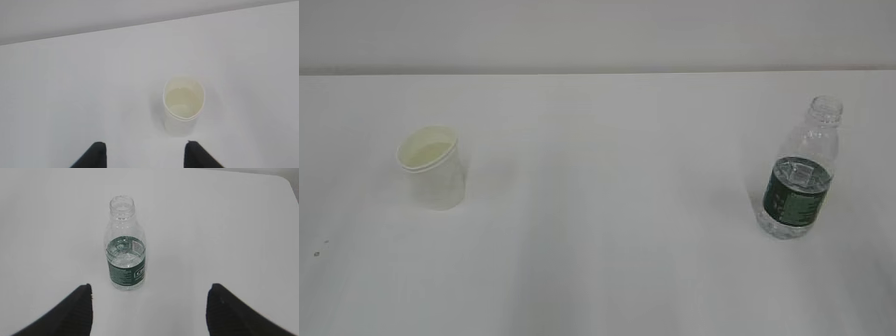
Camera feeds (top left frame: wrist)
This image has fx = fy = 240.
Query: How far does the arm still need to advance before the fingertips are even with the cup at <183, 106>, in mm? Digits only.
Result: 294
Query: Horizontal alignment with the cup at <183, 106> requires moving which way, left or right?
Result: right
